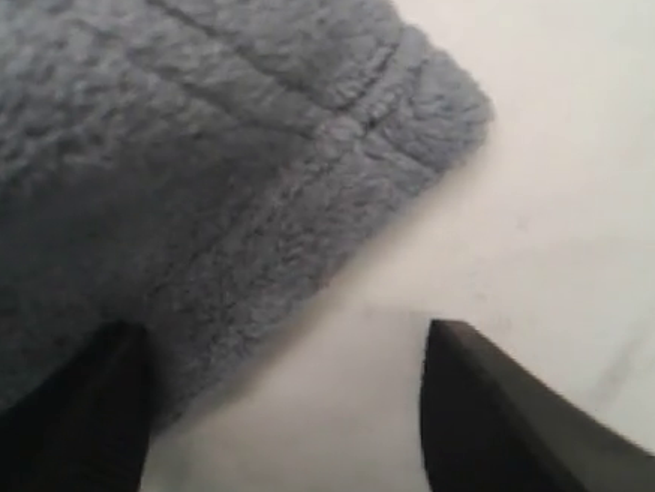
the move, not forward, that aims the claw at the towel seen at [29, 110]?
=> Left 3.3 centimeters; up 5.1 centimeters.
